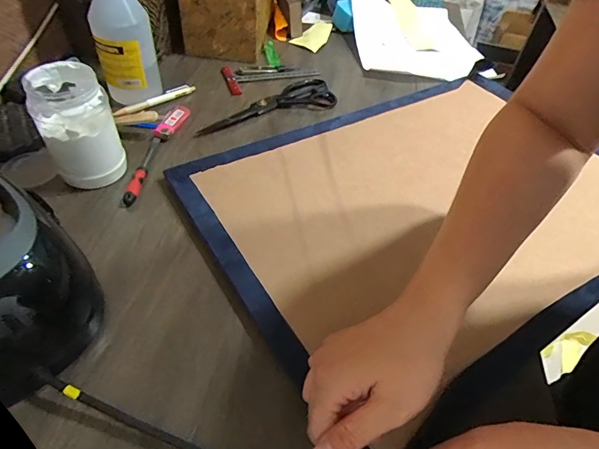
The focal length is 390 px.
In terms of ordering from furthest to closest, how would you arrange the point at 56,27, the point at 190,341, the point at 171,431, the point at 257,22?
the point at 257,22 → the point at 56,27 → the point at 190,341 → the point at 171,431

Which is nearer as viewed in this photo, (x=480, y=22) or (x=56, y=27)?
(x=56, y=27)

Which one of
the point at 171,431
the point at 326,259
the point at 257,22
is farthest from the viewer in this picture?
the point at 257,22

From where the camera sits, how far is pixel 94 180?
46.5 cm

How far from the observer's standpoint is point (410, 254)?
1.395 feet

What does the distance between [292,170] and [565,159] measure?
0.29 meters

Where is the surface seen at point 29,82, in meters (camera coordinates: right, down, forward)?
(-0.277, -0.146, 0.406)

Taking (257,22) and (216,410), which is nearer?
(216,410)

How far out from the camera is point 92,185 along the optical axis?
0.47 m

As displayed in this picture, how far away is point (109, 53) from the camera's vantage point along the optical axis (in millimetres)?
534

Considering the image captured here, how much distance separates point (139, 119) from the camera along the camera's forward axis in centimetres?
53.2

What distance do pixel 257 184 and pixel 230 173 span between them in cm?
3.9

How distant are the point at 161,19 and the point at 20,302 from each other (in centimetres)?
53.2

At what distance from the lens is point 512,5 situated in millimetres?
2243

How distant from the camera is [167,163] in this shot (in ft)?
1.71

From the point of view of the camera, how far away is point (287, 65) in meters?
0.73

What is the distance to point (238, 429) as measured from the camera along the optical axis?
0.31m

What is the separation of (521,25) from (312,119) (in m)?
2.30

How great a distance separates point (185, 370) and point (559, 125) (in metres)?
0.38

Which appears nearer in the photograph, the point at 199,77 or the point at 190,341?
the point at 190,341

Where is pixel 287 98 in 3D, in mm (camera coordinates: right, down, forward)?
(-20, -206, 646)

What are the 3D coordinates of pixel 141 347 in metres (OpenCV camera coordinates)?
(-0.140, 0.109, 0.349)

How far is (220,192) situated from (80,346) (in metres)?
0.22
